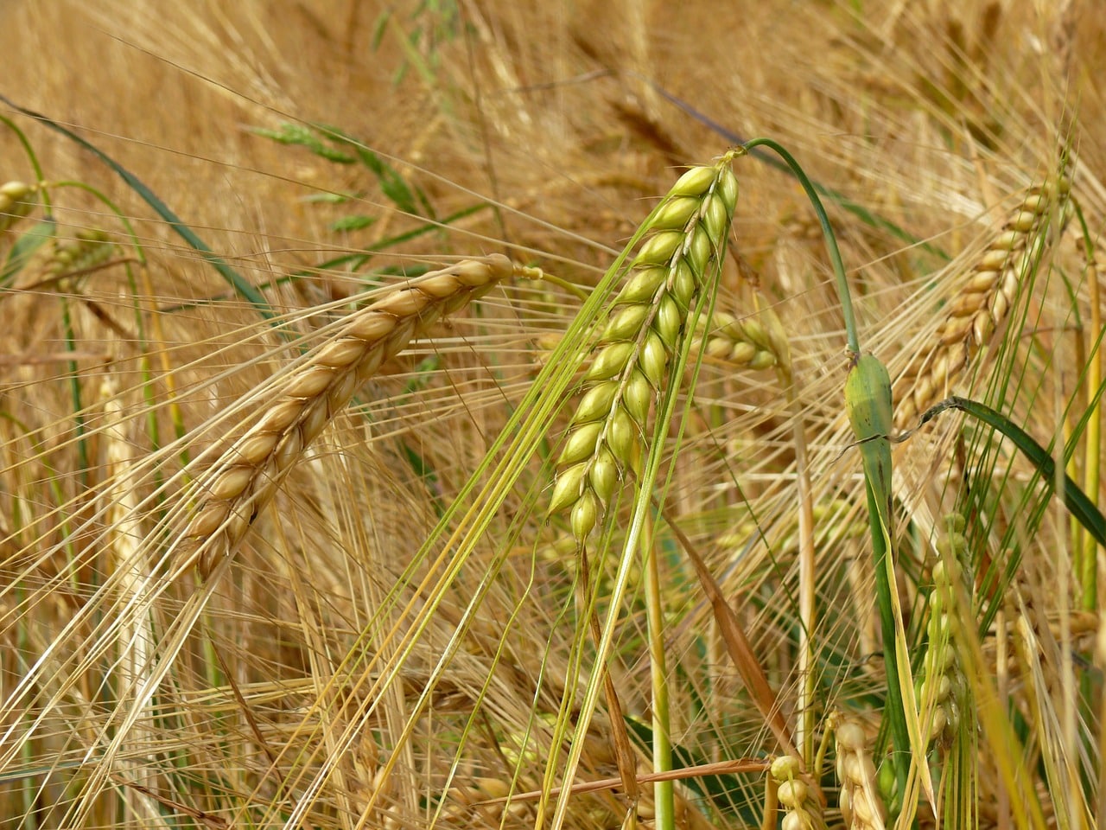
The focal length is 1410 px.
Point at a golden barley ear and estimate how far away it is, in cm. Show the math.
Pixel: (323, 401)
Endpoints: (187, 537), (498, 255)
Size in pixels = √((498 − 187)² + (537 − 255)²) = 420 px
Real size ≈ 8.3 cm
Distance from the camera = focal length × real size ÷ size in pixels = 1410 × 8.3 ÷ 420 = 27.9 cm
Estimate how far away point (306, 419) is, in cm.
28.0
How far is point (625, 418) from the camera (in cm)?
26.6
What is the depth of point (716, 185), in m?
0.282
